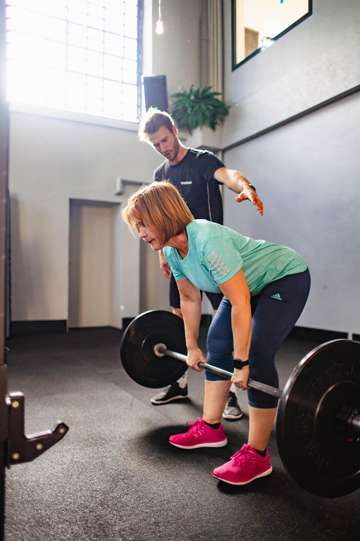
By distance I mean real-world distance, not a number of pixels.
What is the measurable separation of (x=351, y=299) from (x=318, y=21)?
2.79 m

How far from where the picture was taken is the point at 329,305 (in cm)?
376

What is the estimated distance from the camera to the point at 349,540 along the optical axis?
88cm

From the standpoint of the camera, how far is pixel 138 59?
206 inches

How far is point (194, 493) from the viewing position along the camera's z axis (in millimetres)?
1097

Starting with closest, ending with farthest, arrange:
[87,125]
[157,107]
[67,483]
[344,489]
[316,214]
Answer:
[344,489]
[67,483]
[157,107]
[316,214]
[87,125]

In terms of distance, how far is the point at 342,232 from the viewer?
3583 mm

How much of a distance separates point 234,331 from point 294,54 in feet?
13.4

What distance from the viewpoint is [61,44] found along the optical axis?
15.7 ft

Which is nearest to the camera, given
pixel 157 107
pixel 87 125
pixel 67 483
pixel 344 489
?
pixel 344 489

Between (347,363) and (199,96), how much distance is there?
469 centimetres

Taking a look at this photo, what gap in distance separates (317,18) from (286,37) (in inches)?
17.2

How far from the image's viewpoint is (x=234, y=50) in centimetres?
507

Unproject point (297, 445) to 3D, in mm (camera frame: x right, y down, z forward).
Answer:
(270, 400, 872)

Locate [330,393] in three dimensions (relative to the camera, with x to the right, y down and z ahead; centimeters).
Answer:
(37, 30, 92)

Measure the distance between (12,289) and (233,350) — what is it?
3568mm

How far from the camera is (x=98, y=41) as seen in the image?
4.96 meters

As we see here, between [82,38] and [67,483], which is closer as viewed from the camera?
[67,483]

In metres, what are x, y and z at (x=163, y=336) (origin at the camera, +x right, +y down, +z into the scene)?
(-0.08, 0.30, 1.75)

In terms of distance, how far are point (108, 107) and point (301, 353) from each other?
12.8ft

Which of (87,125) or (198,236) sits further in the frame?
(87,125)

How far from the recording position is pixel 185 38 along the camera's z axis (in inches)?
205

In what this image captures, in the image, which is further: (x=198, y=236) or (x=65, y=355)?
(x=65, y=355)
